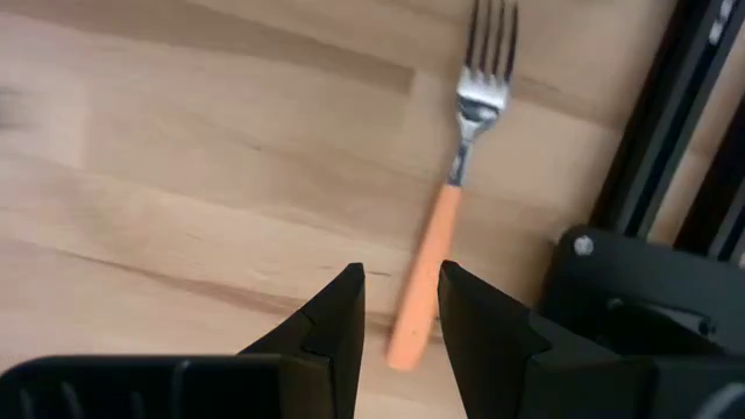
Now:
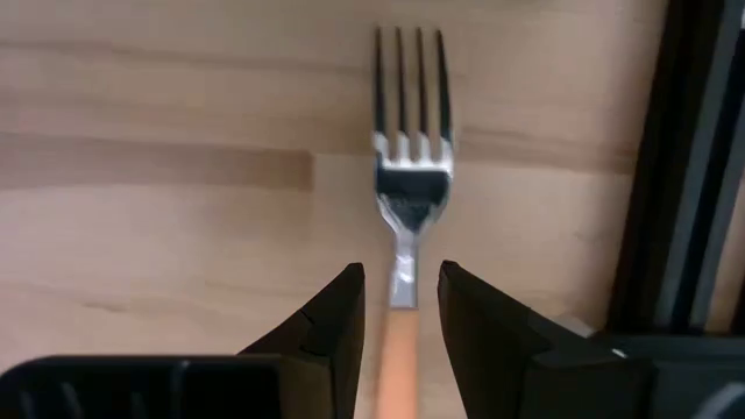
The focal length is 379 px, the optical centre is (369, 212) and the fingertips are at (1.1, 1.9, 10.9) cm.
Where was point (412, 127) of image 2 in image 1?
[487, 67]
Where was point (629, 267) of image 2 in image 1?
[607, 192]
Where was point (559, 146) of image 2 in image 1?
[577, 101]
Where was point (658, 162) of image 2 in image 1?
[639, 123]
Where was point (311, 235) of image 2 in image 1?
[400, 128]
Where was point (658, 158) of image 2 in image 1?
[640, 120]
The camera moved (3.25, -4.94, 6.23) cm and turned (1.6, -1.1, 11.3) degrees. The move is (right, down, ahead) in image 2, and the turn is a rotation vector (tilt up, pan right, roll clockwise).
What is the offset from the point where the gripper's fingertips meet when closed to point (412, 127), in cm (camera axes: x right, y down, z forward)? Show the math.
Match in image 1: (487, 67)
Lens distortion: small
Without the rotation = (487, 67) rotated by (-1.6, 1.1, -11.3) degrees = (464, 57)
Parallax in y = 57 - 127 = -70 px
Pixels from centre = 57 - 212 = -155 px
Depth = (focal length * move down - pixels from centre * move ahead) / parallax = (379 * (-4.94) - (-155) * 6.23) / (-70) = (-1872.26 - (-965.65)) / (-70) = -906.61 / (-70) = 13.0 cm
Right of the camera = (x - centre x) * depth / focal length = (412 - 369) * 13.0 / 379 = 1.5 cm
Down from the camera = (y - centre y) * depth / focal length = (127 - 212) * 13.0 / 379 = -2.9 cm
Offset = (right, down, depth) - fingertips = (1.5, -2.9, 13.0) - (1.1, 1.9, 10.9) = (0.4, -4.8, 2.1) cm
If I closed now, would that point be between the fingertips? no
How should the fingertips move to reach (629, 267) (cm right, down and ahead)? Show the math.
Match in image 1: (607, 192)
Lens distortion: small
Without the rotation = (607, 192) rotated by (-1.6, 1.1, -11.3) degrees = (609, 155)
Parallax in y = 155 - 267 = -112 px
Pixels from centre = 155 - 212 = -57 px
Depth = (focal length * move down - pixels from centre * move ahead) / parallax = (379 * (-4.94) - (-57) * 6.23) / (-112) = (-1872.26 - (-355.11)) / (-112) = -1517.15 / (-112) = 13.5 cm
Right of the camera ~ 9.4 cm
Down from the camera ~ 2.0 cm
Offset = (right, down, depth) - fingertips = (9.4, 2.0, 13.5) - (1.1, 1.9, 10.9) = (8.3, 0.1, 2.6) cm
If I closed now, would that point be between the fingertips? no
